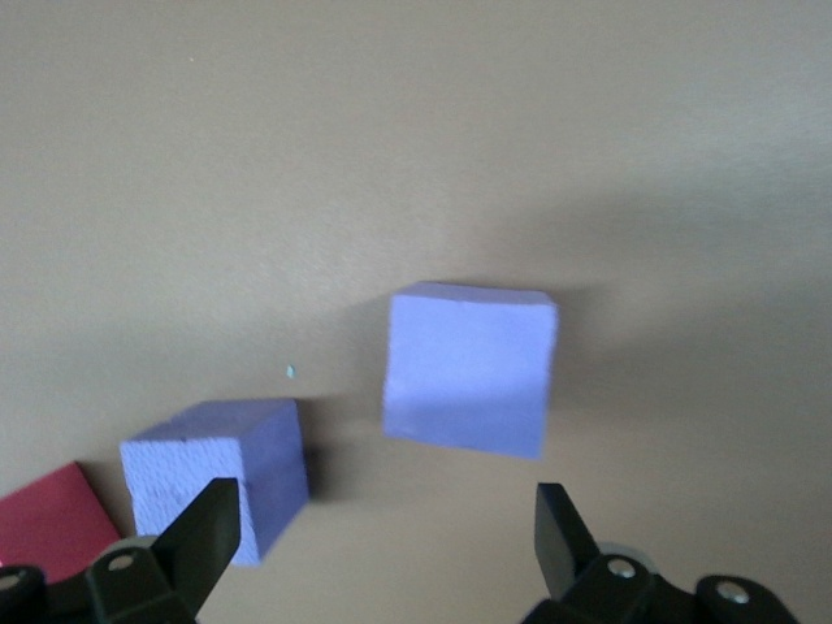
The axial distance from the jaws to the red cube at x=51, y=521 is 9.9 centimetres.
